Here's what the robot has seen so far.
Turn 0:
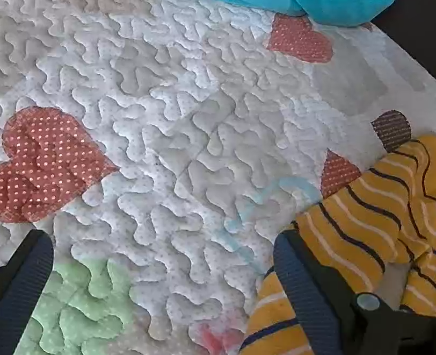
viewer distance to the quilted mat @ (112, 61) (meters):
0.26
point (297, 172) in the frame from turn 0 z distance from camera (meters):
0.28
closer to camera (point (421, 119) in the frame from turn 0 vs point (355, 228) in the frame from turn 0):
point (355, 228) in the frame from turn 0
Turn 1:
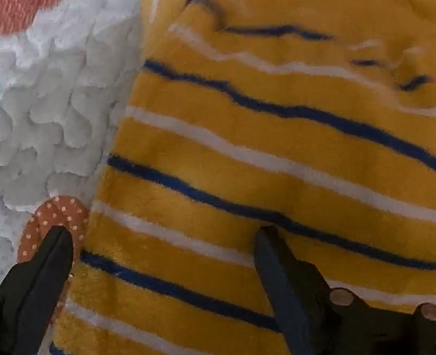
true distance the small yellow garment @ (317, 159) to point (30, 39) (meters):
0.17
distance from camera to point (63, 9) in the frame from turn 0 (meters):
0.26
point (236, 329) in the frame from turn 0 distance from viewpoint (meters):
0.20
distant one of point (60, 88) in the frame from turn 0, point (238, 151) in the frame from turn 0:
point (238, 151) in the frame from turn 0
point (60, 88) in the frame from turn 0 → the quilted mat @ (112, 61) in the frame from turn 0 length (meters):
0.05
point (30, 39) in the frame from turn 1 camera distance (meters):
0.16
